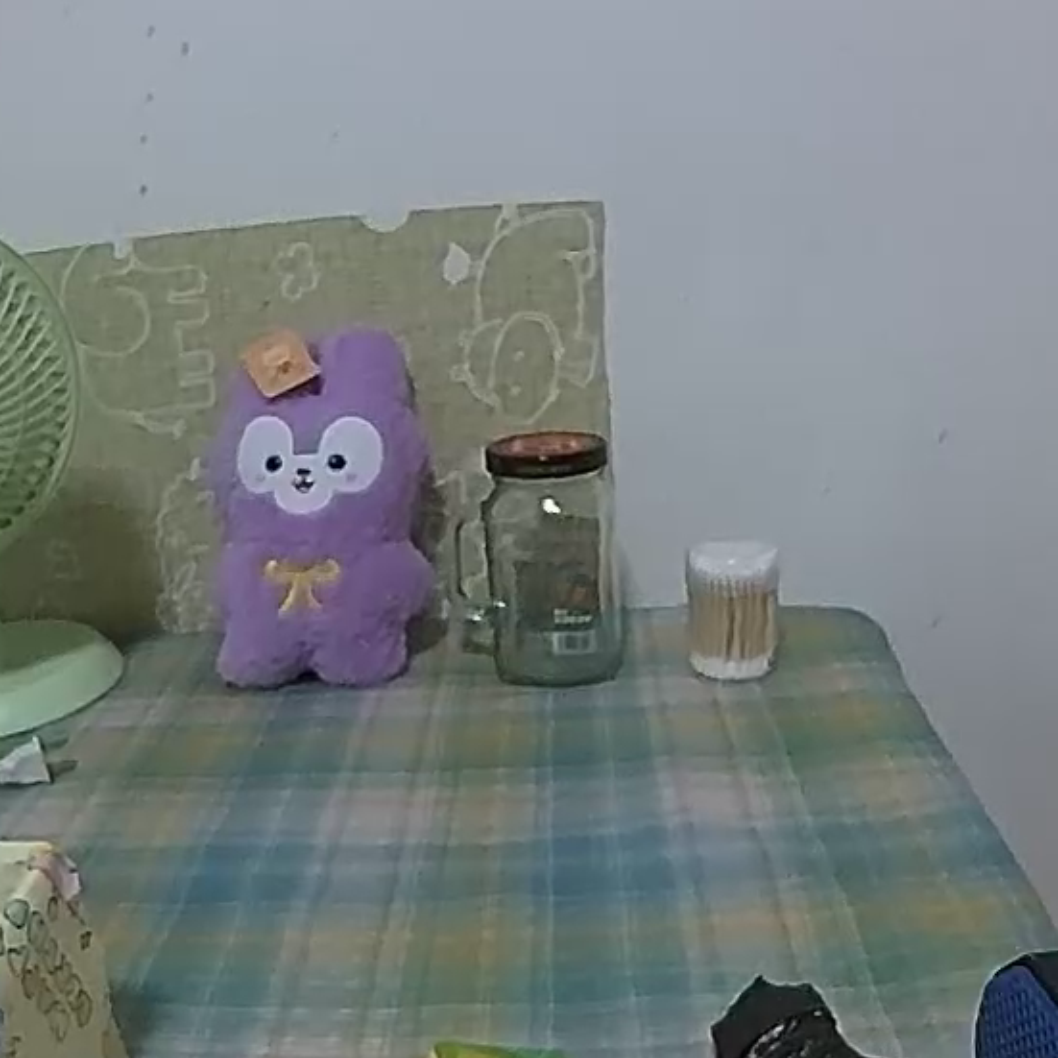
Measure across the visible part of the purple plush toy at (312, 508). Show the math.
Real span ≈ 12.1 cm
Edge pixels: (221, 512), (415, 504)
Span in the image = √((415 - 221)² + (512 - 504)²) = 194 px
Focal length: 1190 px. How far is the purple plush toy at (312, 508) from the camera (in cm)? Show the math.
Depth = focal length × real span / span in the image = 1190 × 12.1 / 194 = 74.2 cm
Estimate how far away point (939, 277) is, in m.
0.732
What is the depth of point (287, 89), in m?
0.713
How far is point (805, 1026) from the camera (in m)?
0.359
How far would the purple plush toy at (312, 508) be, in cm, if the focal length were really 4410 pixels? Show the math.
Depth = focal length × real span / span in the image = 4410 × 12.1 / 194 = 275.1 cm
